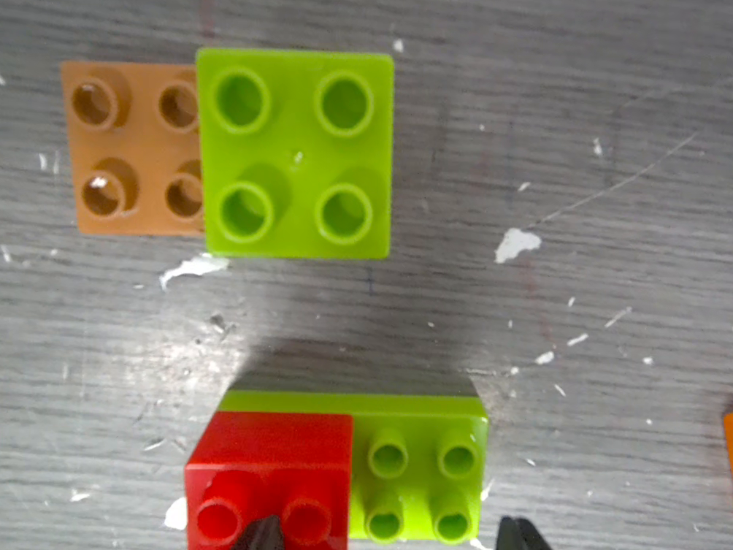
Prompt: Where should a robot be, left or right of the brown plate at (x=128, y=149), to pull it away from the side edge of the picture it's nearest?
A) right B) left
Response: A)

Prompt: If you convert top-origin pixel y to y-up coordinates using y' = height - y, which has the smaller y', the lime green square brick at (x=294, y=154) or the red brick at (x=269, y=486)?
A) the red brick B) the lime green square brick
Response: A)

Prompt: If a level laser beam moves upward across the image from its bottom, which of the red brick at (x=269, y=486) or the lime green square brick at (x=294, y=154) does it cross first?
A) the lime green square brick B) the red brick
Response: B)

